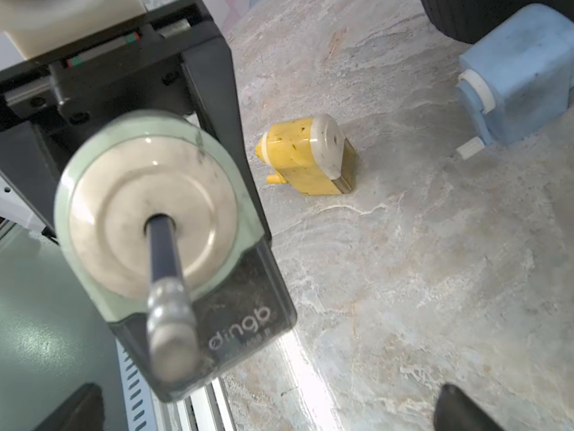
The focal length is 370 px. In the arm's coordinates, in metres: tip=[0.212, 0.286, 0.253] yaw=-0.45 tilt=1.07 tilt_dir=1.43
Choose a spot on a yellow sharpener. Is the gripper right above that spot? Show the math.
Yellow sharpener: pixel (307, 148)
Going straight down, the gripper lands at: (434, 416)
Error right in the picture ≈ -0.057 m
Error up in the picture ≈ 0.194 m
Picture right, in the arm's axes = (cos(yaw), sin(yaw)) = (cos(-0.45), sin(-0.45)) = (0.900, -0.435)
Picture up, in the arm's axes = (-sin(yaw), cos(yaw)) = (0.435, 0.900)
Move = error right × picture right + error up × picture up = -0.057 × (0.900, -0.435) + 0.194 × (0.435, 0.900) = (0.033, 0.199) m
New position = tip + move = (0.212, 0.286) + (0.033, 0.199) = (0.245, 0.485) m
Length of the move = √(0.033² + 0.199²) = 0.202 m
Lined up (within 0.02 m)? 0.202 ≥ 0.02, so no
